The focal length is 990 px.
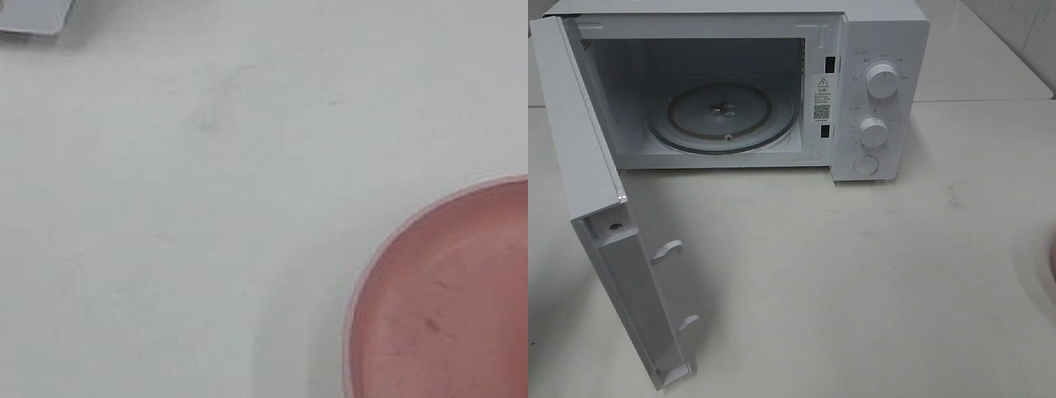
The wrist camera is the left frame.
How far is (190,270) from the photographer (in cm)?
44.6

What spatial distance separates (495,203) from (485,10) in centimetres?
18.5

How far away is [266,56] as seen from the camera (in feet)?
1.81

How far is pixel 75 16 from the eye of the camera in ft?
1.85

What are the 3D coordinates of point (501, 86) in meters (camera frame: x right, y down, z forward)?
(0.127, -0.060, 0.545)

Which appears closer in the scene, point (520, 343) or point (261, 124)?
point (520, 343)

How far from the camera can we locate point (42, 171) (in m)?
0.48

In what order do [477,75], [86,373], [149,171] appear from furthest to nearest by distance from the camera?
[477,75] → [149,171] → [86,373]

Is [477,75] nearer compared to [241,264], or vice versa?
[241,264]

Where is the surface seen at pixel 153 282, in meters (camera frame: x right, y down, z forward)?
(-0.050, 0.037, 0.440)

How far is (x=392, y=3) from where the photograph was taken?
1.935ft

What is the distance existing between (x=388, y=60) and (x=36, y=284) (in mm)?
237

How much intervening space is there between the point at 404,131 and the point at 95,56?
0.565ft

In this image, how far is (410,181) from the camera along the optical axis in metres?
0.49

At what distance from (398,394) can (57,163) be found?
204 millimetres

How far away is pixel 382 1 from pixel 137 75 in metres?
0.16

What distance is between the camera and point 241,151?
0.50m

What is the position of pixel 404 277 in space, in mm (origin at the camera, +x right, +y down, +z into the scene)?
(60, 34, 425)

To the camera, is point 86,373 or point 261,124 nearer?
point 86,373

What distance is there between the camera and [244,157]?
0.50m

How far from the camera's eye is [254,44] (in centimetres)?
55.7

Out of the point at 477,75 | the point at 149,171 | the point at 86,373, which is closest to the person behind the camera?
the point at 86,373

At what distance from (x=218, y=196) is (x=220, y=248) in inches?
1.28
